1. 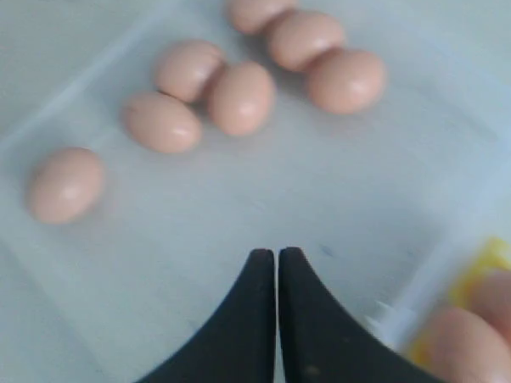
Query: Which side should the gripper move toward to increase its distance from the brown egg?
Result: Right.
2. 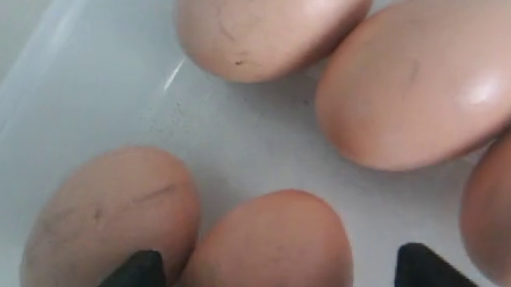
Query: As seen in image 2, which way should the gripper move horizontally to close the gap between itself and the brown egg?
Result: Right.
